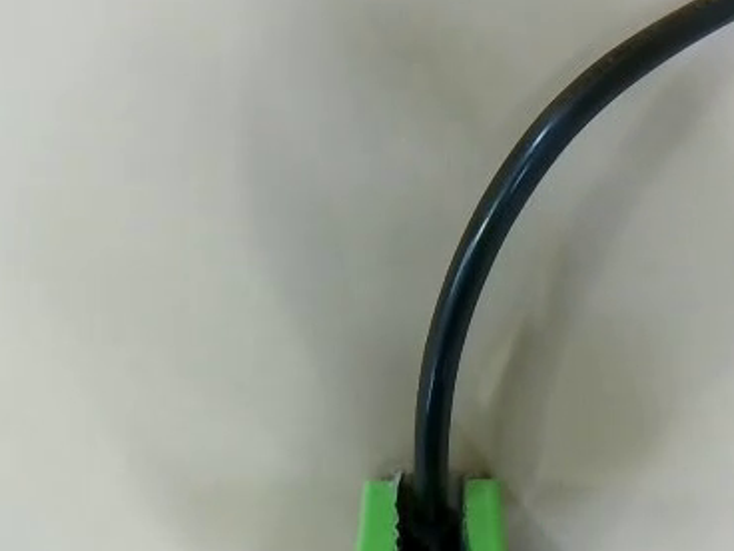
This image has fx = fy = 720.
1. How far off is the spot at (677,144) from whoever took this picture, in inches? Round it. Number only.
5
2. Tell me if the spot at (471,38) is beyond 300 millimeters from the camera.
no
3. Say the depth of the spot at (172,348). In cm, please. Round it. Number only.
16
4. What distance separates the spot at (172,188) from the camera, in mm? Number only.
148
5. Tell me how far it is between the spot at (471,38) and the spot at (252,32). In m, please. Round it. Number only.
0.04
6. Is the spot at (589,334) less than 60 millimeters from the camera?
no
